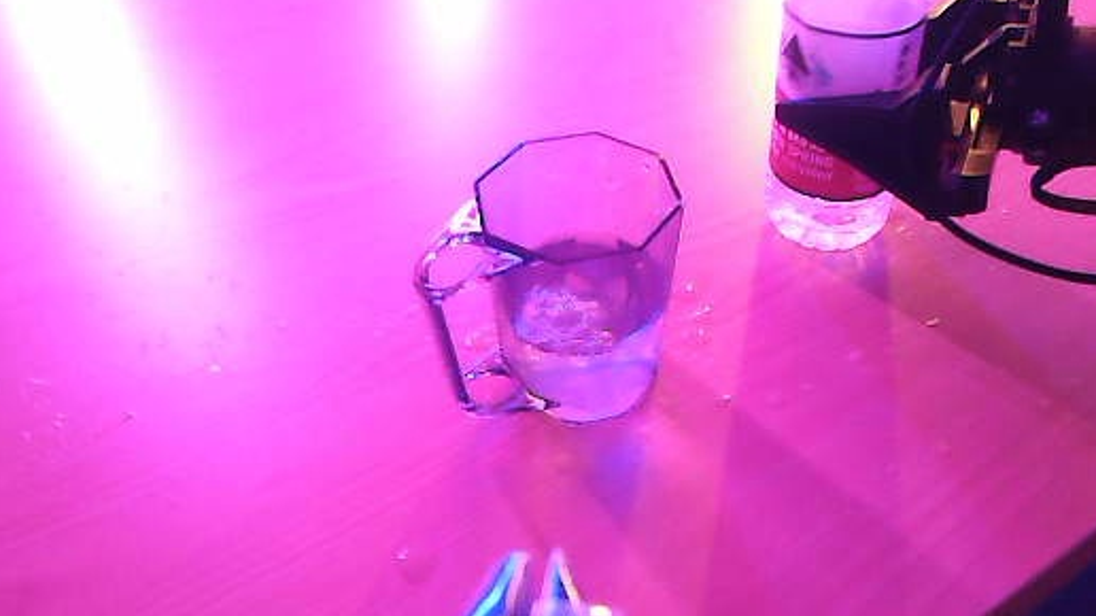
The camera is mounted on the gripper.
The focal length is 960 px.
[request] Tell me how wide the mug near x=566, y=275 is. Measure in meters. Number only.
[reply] 0.098
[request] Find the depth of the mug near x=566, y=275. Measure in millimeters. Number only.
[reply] 355
